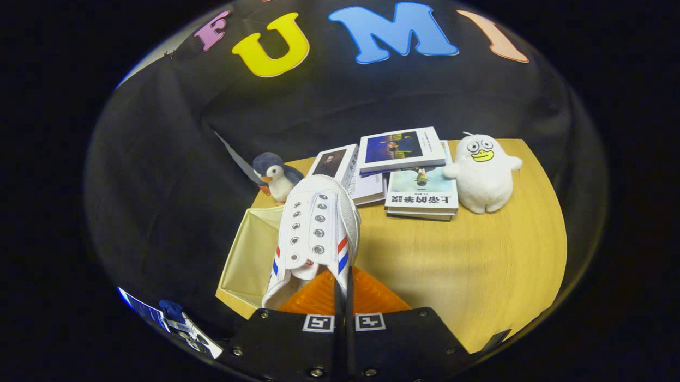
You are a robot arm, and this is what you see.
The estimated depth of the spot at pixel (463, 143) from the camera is 13 in.
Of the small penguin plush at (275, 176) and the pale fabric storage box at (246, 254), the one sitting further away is the small penguin plush.
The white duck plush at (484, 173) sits 11 in from the camera.
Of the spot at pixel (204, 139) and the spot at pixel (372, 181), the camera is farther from the spot at pixel (204, 139).
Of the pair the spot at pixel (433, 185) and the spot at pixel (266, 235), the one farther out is the spot at pixel (266, 235).
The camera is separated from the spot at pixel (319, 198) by 6 in.
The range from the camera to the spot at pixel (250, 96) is 25 in.
